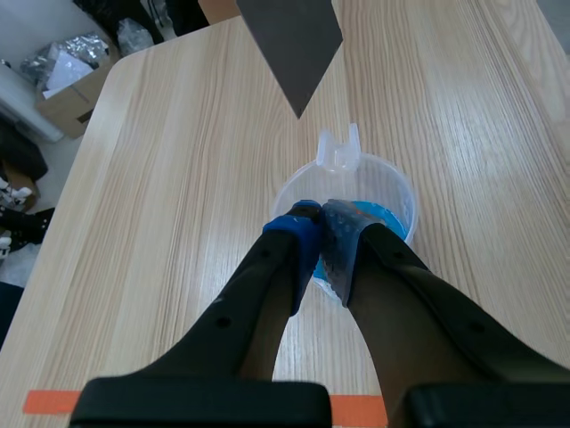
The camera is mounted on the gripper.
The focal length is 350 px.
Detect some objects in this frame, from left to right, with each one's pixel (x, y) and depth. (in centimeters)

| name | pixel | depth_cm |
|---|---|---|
| clear plastic bag | [17, 267] | 161.6 |
| cardboard box | [70, 109] | 189.9 |
| clear plastic bag | [89, 48] | 193.5 |
| clear plastic bag | [133, 37] | 199.0 |
| clear plastic cup | [340, 171] | 25.0 |

